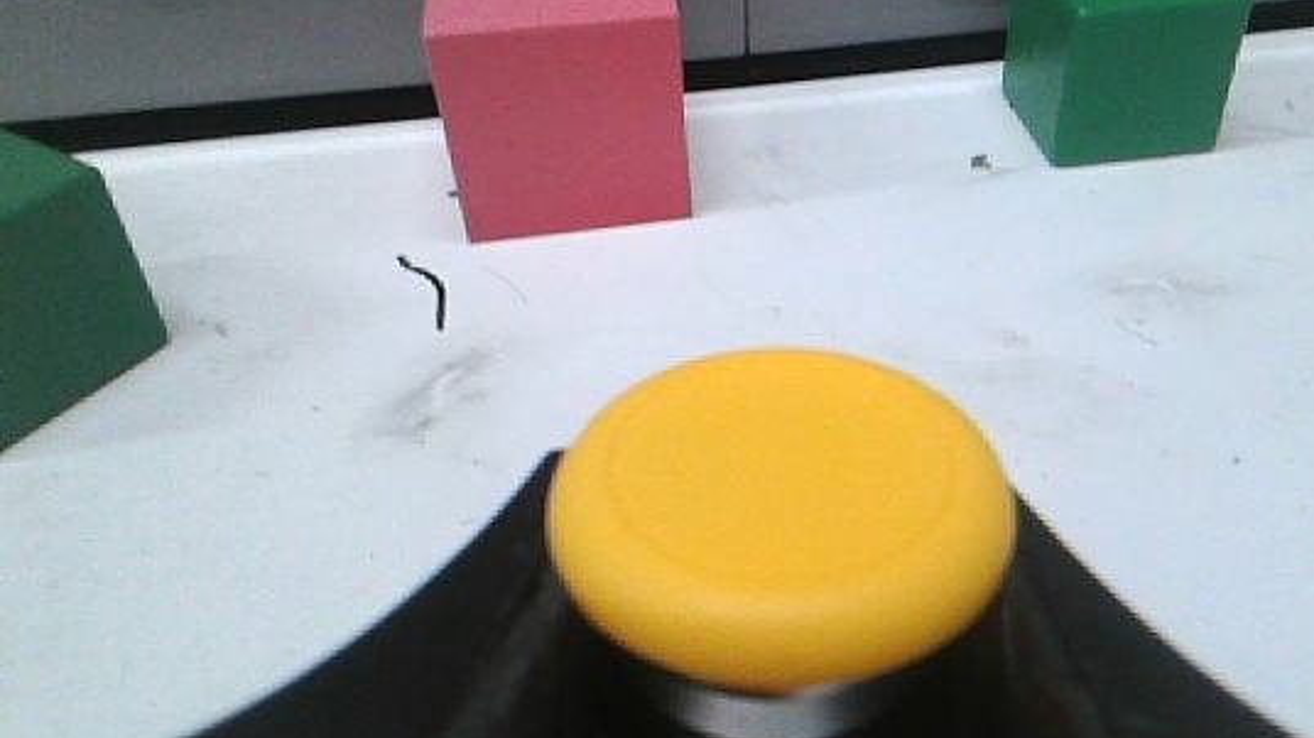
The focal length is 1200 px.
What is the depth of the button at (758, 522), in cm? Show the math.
Real size ≈ 3.7 cm
Opposite edges: (558, 563), (1003, 474)
Size in the image = √((1003 - 558)² + (563 - 474)²) = 454 px
Depth = focal length · real size / size in the image = 1200 · 3.7 / 454 = 9.8 cm
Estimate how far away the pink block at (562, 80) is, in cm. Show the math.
Real size ≈ 5.8 cm
Opposite edges: (436, 91), (681, 70)
Size in the image = √((681 - 436)² + (91 - 70)²) = 246 px
Depth = focal length · real size / size in the image = 1200 · 5.8 / 246 = 28.3 cm
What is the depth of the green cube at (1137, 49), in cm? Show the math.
Real size ≈ 6.3 cm
Opposite edges: (1008, 49), (1236, 49)
Size in the image = 1236 - 1008 = 228 px
Depth = focal length · real size / size in the image = 1200 · 6.3 / 228 = 33.2 cm
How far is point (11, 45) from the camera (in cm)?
33.8
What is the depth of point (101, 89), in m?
0.352
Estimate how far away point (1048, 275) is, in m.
0.301
